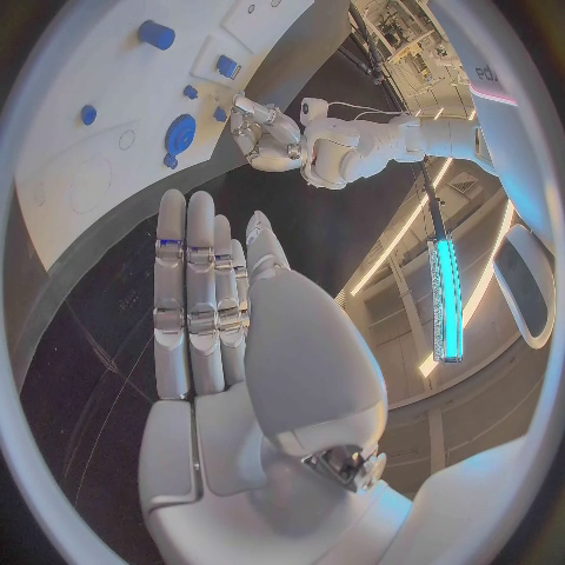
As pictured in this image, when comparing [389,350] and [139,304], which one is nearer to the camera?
[139,304]

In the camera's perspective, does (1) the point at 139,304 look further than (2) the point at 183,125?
Yes

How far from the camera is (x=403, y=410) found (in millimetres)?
1118

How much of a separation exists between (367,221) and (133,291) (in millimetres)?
1648

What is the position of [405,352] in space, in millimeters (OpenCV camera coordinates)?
(2317, 1018, 2206)

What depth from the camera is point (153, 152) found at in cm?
17.1

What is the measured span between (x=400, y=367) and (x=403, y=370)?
0.058m

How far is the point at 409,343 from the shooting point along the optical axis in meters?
2.196

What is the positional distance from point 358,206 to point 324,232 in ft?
1.125

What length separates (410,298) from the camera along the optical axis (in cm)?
198.5

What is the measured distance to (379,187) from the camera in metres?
1.085

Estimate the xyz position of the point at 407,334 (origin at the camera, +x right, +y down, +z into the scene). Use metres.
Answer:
(2.383, 0.771, 2.257)

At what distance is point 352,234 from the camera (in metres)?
1.252

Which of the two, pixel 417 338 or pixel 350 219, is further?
pixel 417 338

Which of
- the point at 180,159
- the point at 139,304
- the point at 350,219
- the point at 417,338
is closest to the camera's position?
the point at 180,159

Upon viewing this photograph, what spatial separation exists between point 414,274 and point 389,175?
222.0cm

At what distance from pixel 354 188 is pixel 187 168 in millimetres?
1203

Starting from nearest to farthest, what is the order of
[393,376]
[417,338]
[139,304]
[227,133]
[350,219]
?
[227,133] → [139,304] → [350,219] → [417,338] → [393,376]

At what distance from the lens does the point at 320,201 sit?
1.143 meters

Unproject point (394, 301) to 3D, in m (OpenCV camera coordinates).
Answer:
(2.239, 0.302, 2.525)

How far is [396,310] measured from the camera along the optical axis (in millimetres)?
2439

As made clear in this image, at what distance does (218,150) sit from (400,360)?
336.1 cm

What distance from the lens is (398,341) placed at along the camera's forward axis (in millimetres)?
2369
